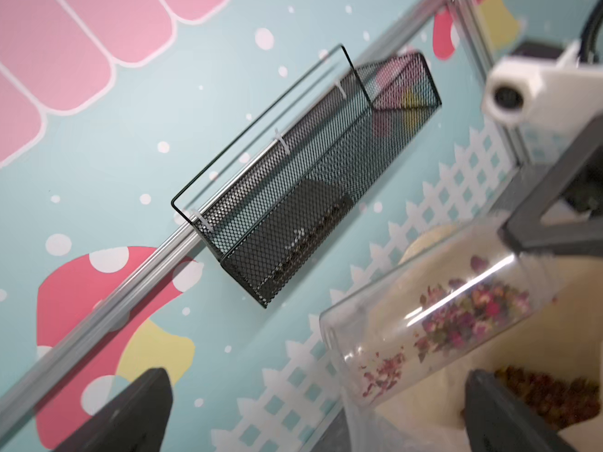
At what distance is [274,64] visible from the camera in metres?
0.513

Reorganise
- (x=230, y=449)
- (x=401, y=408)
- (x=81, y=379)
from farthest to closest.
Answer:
(x=230, y=449)
(x=81, y=379)
(x=401, y=408)

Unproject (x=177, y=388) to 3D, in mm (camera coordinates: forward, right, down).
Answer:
(506, -194, 240)

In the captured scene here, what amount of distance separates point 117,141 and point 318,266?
378 millimetres

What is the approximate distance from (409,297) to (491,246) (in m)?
0.048

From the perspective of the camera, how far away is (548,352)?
0.379 meters

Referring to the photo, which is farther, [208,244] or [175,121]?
[175,121]

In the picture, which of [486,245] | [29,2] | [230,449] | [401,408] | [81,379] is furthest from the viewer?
[230,449]

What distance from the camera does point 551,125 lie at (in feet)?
0.627

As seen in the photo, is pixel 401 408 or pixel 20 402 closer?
pixel 401 408

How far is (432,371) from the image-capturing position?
0.160 metres

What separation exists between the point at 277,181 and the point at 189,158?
0.138 m

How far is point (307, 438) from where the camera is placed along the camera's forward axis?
2.032 feet

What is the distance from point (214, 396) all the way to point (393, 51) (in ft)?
2.183

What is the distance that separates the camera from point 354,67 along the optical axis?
1.692 ft

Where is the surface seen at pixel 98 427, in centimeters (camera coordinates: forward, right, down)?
(7.1, -4.4, 4.1)

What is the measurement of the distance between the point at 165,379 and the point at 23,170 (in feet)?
1.466

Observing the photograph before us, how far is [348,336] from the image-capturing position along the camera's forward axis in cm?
16.3

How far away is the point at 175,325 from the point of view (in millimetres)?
494

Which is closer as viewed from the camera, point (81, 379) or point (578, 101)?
point (578, 101)

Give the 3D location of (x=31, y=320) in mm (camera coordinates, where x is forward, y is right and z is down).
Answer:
(418, -347, 113)

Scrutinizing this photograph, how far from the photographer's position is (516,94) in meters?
0.191

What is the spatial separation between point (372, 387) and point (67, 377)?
1.530 feet
